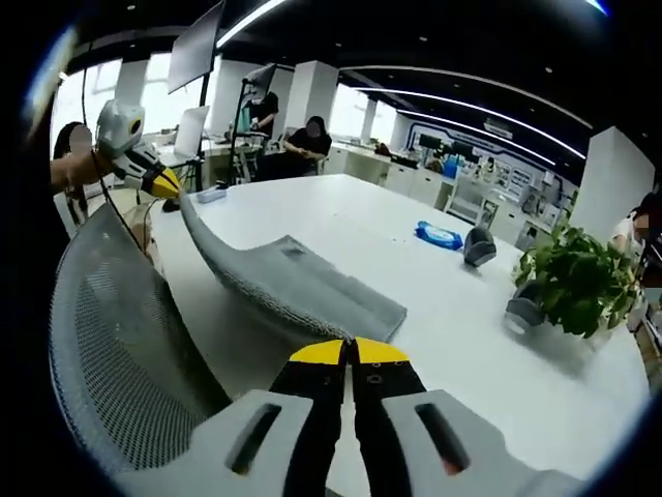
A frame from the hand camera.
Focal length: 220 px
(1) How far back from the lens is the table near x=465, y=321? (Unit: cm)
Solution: Roughly 38.9 centimetres
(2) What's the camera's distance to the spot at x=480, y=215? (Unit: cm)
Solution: Roughly 231.1 centimetres
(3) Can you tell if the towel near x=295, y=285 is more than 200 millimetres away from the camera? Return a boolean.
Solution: True
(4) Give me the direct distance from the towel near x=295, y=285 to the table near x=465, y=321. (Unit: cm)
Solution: Roughly 36.1 centimetres
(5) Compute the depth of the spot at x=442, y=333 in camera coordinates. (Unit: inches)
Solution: Roughly 13.9 inches
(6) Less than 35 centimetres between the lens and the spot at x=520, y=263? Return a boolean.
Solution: False
